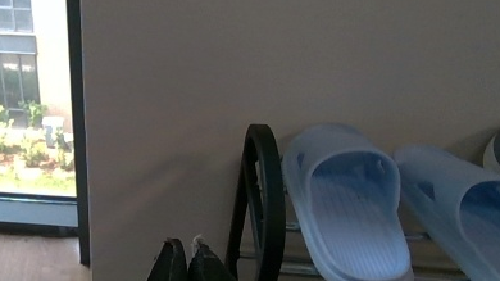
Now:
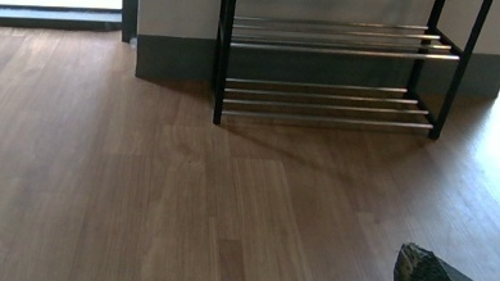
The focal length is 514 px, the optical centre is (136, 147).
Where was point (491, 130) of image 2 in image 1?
hidden
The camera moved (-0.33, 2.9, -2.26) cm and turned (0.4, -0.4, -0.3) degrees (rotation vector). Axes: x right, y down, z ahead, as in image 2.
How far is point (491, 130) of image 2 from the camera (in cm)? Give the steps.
In image 1: hidden, so can't triangulate
Estimated depth ≈ 115.6 cm
